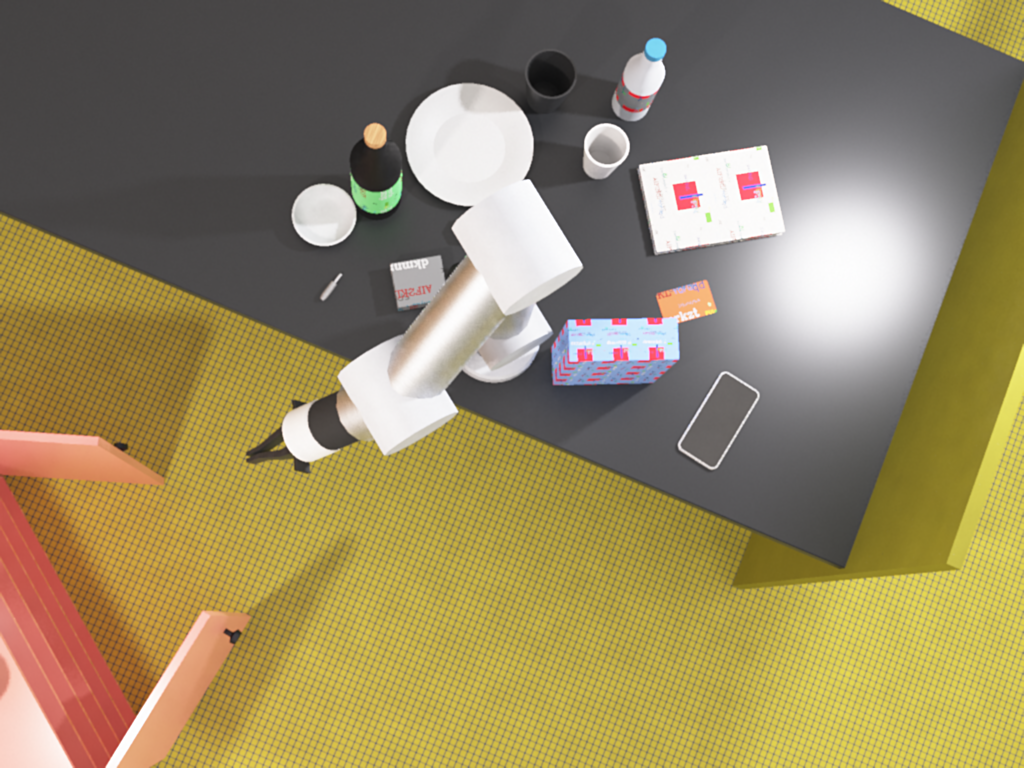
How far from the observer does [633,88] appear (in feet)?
7.279

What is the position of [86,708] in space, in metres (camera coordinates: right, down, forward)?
(-0.754, 0.575, 2.575)

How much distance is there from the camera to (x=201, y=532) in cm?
291.4

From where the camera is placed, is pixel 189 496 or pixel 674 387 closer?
pixel 674 387

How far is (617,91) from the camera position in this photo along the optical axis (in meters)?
2.293

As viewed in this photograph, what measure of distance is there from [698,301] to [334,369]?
955 mm

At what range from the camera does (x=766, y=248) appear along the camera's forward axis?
2.333 metres

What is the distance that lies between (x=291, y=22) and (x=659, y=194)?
25.59 inches

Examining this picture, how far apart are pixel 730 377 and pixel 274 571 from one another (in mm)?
1103

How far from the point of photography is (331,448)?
75.18 inches

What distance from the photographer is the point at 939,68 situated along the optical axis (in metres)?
2.408

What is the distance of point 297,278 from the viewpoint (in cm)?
226.1

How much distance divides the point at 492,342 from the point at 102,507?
3.904 feet

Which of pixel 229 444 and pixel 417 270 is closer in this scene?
pixel 417 270

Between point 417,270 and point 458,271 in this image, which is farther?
point 417,270

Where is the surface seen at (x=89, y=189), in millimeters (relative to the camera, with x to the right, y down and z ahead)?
(-656, -302, 2256)

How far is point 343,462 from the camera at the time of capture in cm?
296.0
